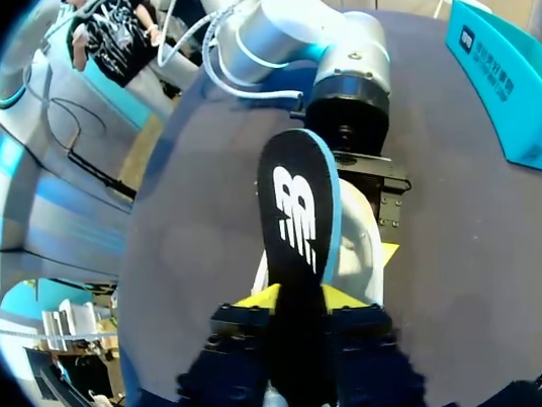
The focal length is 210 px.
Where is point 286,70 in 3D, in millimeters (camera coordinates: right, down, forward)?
(21, -255, 351)

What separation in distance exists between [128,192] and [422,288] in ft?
4.262

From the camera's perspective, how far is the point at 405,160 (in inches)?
8.63

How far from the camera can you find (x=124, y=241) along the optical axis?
0.334 meters

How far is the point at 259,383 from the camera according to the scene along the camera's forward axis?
0.049 metres

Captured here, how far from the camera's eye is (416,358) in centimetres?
13.9

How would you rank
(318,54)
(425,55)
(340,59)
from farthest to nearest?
(425,55)
(318,54)
(340,59)

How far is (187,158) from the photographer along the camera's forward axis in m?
0.342

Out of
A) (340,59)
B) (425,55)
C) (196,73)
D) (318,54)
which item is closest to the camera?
(340,59)

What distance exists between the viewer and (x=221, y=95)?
382mm

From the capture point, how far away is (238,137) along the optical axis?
0.318 m

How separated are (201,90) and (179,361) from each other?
0.514m

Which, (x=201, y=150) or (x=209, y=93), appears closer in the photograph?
(x=201, y=150)

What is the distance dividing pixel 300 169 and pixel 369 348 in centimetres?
8.7

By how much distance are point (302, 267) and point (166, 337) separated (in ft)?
0.891

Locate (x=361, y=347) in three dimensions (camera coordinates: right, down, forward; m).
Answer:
(0.030, 0.052, 0.058)

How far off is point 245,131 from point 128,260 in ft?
0.999

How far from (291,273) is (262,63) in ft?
0.881

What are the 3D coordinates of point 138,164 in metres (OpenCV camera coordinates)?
(-1.306, -0.374, 1.757)

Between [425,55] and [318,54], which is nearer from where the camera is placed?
[318,54]

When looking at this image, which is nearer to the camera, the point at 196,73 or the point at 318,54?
the point at 318,54

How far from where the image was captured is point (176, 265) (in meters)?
0.273

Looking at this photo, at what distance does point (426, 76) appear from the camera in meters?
0.253
